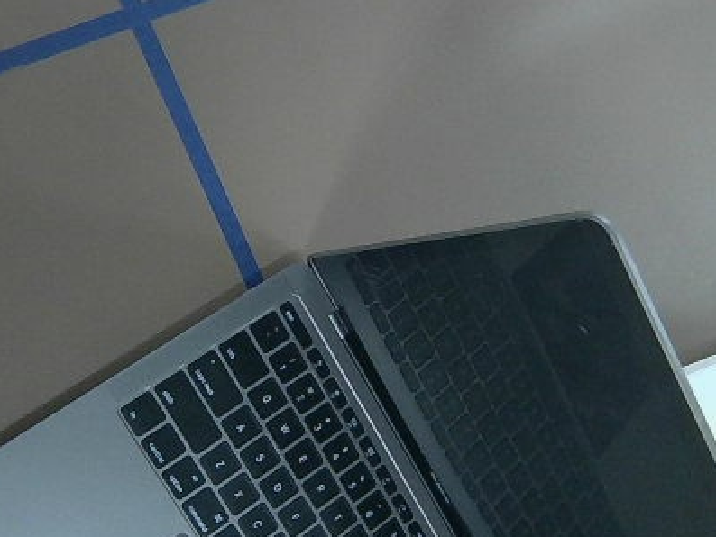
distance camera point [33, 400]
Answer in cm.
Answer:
39.7 centimetres
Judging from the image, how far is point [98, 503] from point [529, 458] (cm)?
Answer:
20.5 centimetres
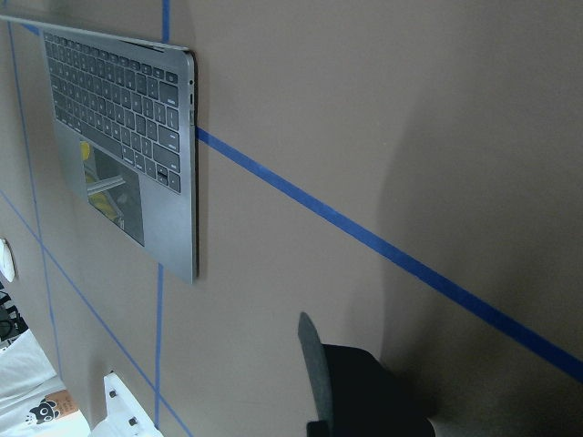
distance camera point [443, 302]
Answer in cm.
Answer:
22.8 centimetres
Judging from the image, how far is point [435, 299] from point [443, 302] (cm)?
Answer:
0.4 centimetres
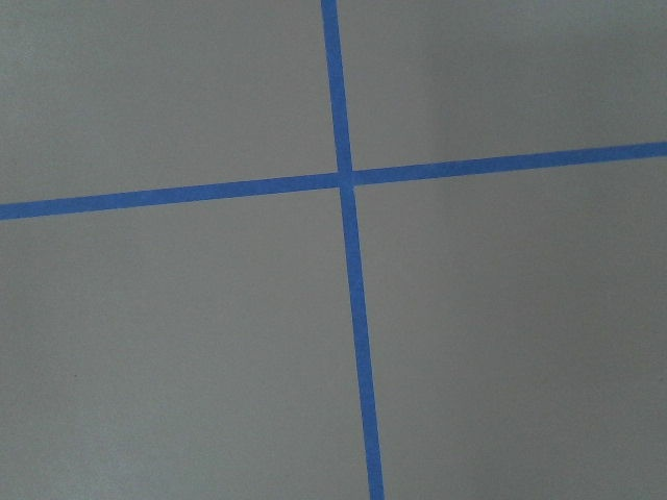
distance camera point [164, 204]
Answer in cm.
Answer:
32.1 centimetres
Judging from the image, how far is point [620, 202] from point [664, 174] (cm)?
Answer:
3.7 centimetres
